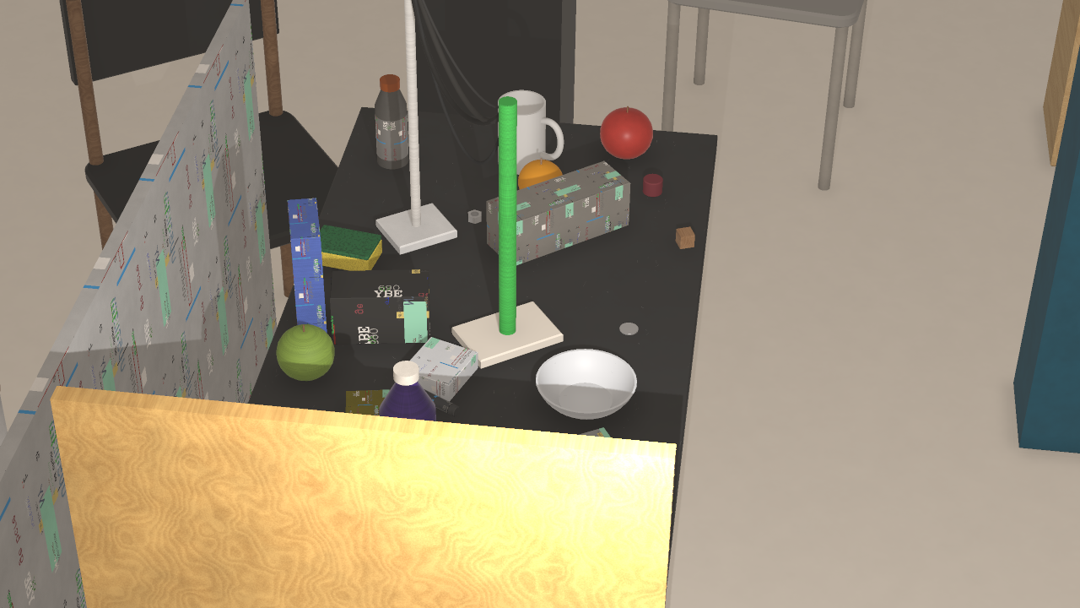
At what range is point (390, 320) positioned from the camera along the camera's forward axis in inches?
106.21

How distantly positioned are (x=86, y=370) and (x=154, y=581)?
0.545 metres

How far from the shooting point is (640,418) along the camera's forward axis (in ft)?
8.544

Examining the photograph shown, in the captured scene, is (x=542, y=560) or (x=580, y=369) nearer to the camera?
(x=542, y=560)

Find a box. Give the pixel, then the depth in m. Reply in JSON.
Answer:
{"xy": [445, 367], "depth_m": 2.638}

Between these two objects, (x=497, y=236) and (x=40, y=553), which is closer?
(x=40, y=553)

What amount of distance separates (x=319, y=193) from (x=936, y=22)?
2.164m

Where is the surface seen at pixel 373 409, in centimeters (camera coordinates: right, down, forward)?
(-21.2, 13.5, 257.8)

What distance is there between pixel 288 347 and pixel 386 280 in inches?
6.77

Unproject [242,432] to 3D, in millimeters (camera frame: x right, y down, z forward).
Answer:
(-277, 120, 1883)

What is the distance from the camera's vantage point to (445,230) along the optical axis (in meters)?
2.907

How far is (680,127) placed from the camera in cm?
493.9

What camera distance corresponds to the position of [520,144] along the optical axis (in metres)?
3.020

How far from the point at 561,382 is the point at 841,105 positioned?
2.560 meters

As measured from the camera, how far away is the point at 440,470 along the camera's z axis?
73.98 inches

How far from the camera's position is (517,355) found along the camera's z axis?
269.8 centimetres

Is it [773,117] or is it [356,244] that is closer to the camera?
[356,244]

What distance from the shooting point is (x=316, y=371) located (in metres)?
2.625
